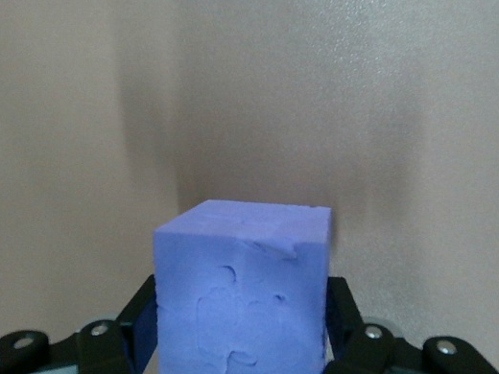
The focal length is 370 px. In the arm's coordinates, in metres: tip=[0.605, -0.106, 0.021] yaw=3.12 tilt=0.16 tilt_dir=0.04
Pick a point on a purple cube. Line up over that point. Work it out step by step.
Purple cube: pixel (242, 298)
Going straight down, the gripper lands at: (247, 303)
Gap right in the picture ≈ 0.006 m
Gap up in the picture ≈ 0.017 m
Picture right, in the arm's axes = (cos(yaw), sin(yaw)) = (cos(3.12), sin(3.12)) = (-1.000, 0.022)
Picture up, in the arm's axes = (-sin(yaw), cos(yaw)) = (-0.022, -1.000)
Move = gap right × picture right + gap up × picture up = 0.006 × (-1.000, 0.022) + 0.017 × (-0.022, -1.000) = (-0.006, -0.017) m
Goal = tip + move = (0.605, -0.106) + (-0.006, -0.017) = (0.599, -0.123) m
Distance to move = √((-0.006)² + (-0.017)²) = 0.018 m
Lined up before the move (within 0.02 m)? 0.018 < 0.02, so yes
